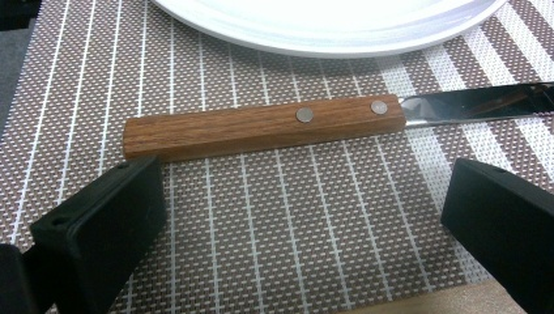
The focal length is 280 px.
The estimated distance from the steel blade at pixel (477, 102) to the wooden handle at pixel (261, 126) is 87 mm.
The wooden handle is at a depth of 99 mm.
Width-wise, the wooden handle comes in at 15 mm.
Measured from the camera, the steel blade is 113 mm away.
